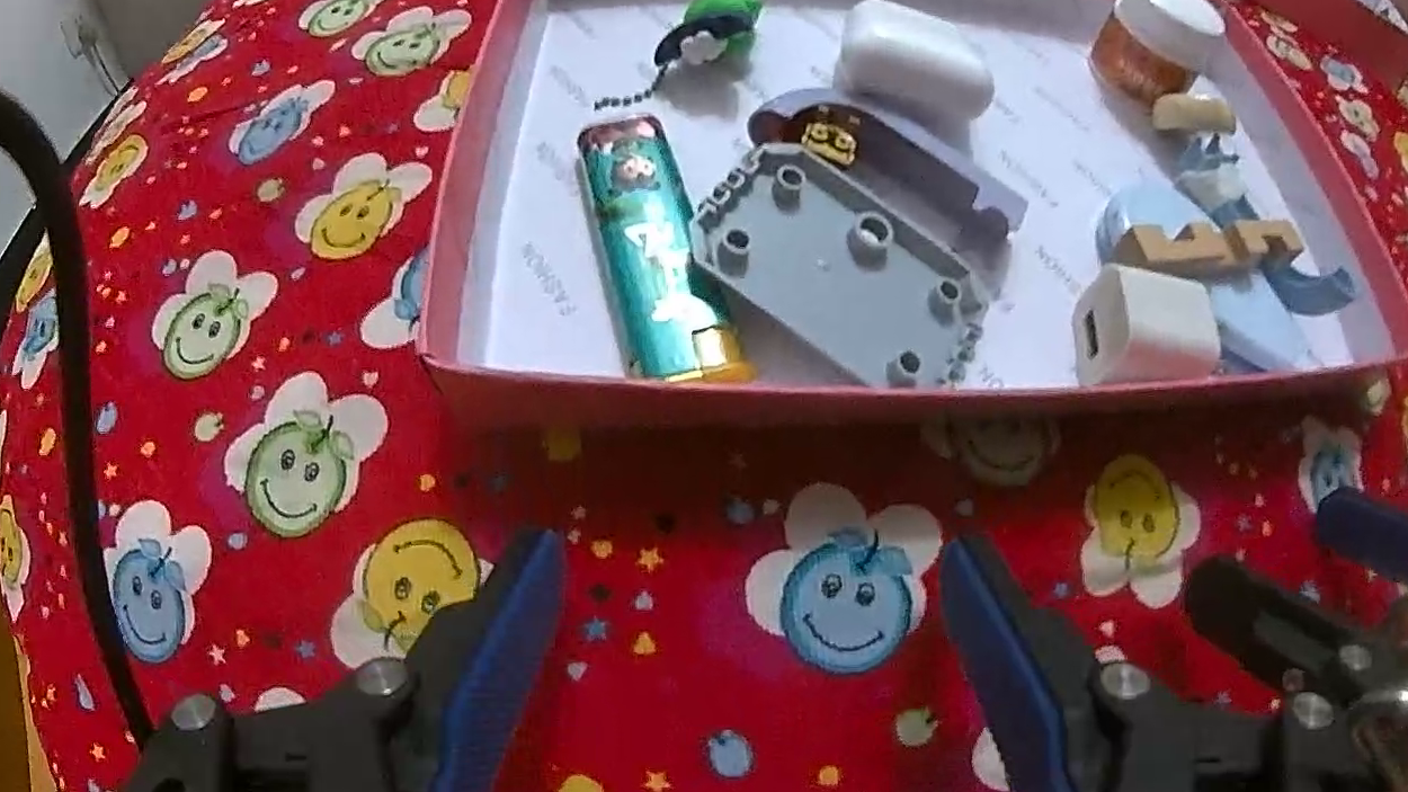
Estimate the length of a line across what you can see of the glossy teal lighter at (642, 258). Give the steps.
Real span ≈ 2.0 cm
Endpoints: (604, 271), (689, 242)
Span in the image = √((689 - 604)² + (271 - 242)²) = 90 px
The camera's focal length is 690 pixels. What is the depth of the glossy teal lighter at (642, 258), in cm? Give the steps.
Depth = focal length · real span / span in the image = 690 · 2.0 / 90 = 15.3 cm
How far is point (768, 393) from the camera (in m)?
0.12
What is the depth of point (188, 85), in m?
0.20
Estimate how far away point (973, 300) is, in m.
0.16
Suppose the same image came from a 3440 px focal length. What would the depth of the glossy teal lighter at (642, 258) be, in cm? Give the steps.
Depth = focal length · real span / span in the image = 3440 · 2.0 / 90 = 76.4 cm
